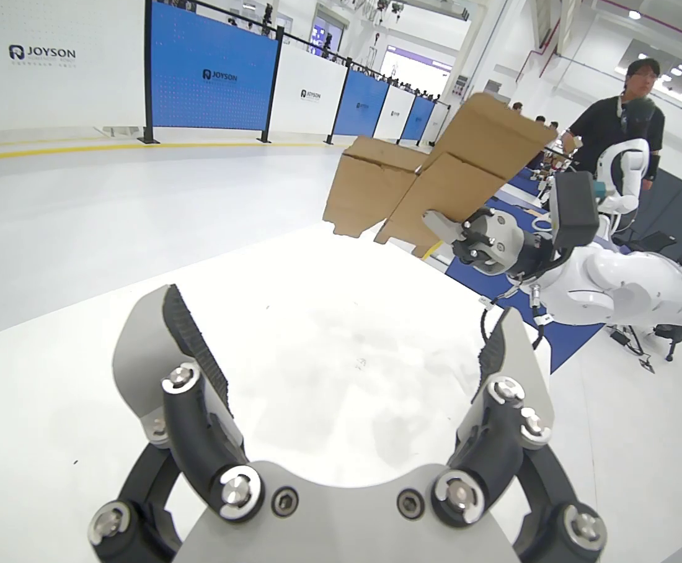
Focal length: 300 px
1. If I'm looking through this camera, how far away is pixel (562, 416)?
About 146.2 cm from the camera.
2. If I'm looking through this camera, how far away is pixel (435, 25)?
About 563.4 cm from the camera.
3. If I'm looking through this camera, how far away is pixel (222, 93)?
About 292.4 cm from the camera.
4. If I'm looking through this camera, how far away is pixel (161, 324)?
About 8.6 cm from the camera.
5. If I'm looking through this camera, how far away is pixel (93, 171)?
About 197.1 cm from the camera.
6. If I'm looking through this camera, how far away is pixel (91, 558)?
About 18.7 cm from the camera.
